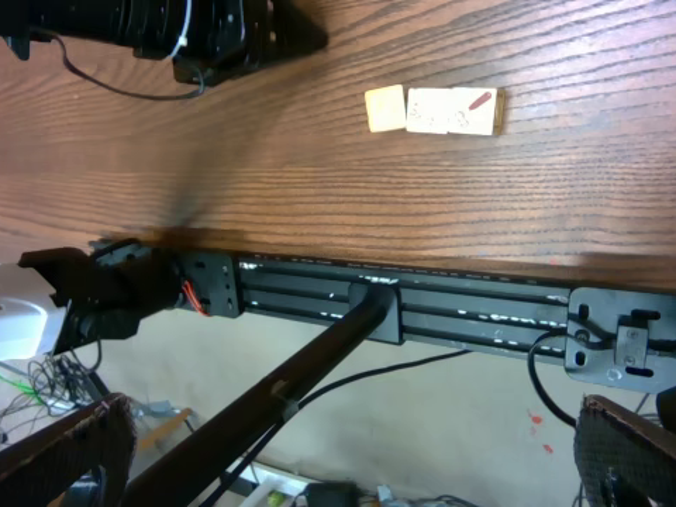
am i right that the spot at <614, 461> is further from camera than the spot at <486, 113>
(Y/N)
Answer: N
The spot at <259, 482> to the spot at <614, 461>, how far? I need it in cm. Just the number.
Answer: 215.1
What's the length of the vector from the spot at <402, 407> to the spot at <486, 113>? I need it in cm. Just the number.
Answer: 134.4
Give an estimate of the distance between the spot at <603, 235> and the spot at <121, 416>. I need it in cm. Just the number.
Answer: 31.3
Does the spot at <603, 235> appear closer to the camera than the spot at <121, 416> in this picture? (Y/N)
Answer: N
